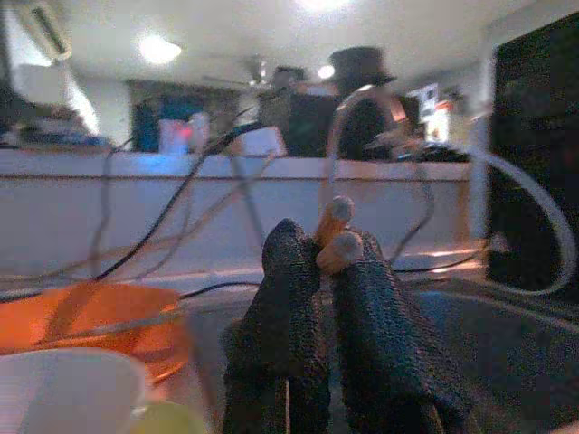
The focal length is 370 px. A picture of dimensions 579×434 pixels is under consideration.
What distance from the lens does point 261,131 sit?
581 mm

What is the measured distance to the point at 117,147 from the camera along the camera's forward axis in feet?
1.748

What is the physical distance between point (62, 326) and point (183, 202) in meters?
0.232

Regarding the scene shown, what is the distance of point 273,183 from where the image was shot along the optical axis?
62.1 centimetres

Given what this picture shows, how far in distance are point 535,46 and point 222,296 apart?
25.52 inches

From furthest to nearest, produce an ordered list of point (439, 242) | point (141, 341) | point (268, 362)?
point (439, 242)
point (141, 341)
point (268, 362)

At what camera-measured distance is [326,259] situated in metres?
0.082

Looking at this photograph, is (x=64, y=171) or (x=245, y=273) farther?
(x=245, y=273)

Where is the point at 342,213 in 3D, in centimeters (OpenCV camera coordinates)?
(1.2, -0.1, 8.6)

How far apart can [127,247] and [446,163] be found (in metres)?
0.626

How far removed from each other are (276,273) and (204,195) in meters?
0.519

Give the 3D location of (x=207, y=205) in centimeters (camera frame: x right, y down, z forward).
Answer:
(-13.4, -2.0, 58.0)

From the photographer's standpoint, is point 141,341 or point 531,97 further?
point 531,97

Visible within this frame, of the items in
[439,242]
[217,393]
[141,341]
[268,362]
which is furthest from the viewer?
[439,242]

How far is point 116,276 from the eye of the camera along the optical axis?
546mm

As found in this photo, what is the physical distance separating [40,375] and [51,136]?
33.8 centimetres

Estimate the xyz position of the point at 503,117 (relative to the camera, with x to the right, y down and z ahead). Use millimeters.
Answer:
(365, -175, 629)

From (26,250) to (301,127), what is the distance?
1.662 feet

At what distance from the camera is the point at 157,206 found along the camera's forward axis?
55.1 centimetres

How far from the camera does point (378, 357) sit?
0.195 ft

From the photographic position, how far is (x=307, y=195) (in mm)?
644

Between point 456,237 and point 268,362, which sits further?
point 456,237

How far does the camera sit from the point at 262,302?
0.234 feet
